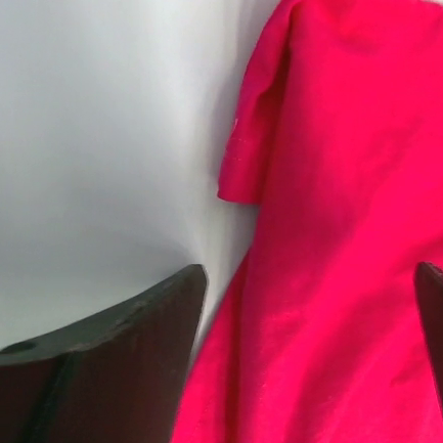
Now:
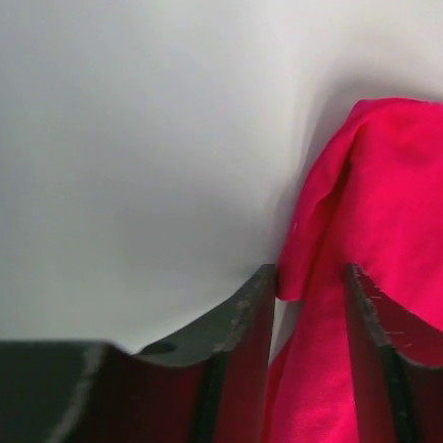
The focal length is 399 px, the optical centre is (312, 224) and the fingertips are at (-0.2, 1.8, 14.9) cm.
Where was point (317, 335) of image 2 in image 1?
[277, 239]
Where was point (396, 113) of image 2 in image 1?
out of view
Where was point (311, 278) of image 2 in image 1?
[261, 181]
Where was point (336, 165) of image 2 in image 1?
[273, 53]
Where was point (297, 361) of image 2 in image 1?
[259, 267]
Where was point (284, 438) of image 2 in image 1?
[254, 344]
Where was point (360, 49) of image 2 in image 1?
out of view
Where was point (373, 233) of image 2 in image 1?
[322, 129]
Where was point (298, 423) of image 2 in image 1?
[266, 327]
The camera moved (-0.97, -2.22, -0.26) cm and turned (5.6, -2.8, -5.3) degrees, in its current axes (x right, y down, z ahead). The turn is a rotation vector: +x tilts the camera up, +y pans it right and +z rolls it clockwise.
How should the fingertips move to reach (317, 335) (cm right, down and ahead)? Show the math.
Match in image 1: (277, 239)
Lens distortion: small
With the camera's turn undone = (277, 239) rotated by (-5.6, 2.8, 5.3) degrees = (293, 276)
Shift in y = 276 − 335 = -59 px
Pixels from centre = 276 − 224 = 52 px
Depth = (focal length × move down − pixels from centre × move ahead) / shift = (399 × (-2.22) − 52 × (-0.26)) / (-59) = (-885.78 − (-13.52)) / (-59) = -872.26 / (-59) = 14.8 cm
Right of the camera = (x − centre x) × depth / focal length = (317 − 312) × 14.8 / 399 = 0.2 cm
Down from the camera = (y − centre y) × depth / focal length = (335 − 224) × 14.8 / 399 = 4.1 cm
Offset = (right, down, depth) − fingertips = (0.2, 4.1, 14.8) − (-0.2, 1.8, 14.9) = (0.4, 2.3, -0.1) cm
Between the fingers? maybe
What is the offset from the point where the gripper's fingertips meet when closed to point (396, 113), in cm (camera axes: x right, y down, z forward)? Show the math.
Match in image 1: out of view, so can't triangulate
Estimated depth ≈ 14.4 cm
Right of the camera = (x − centre x) × depth / focal length = (396 − 312) × 14.4 / 399 = 3.0 cm
Down from the camera = (y − centre y) × depth / focal length = (113 − 224) × 14.4 / 399 = -4.0 cm
Offset = (right, down, depth) − fingertips = (3.0, -4.0, 14.4) − (-0.2, 1.8, 14.9) = (3.2, -5.8, -0.5) cm
Between the fingers? no
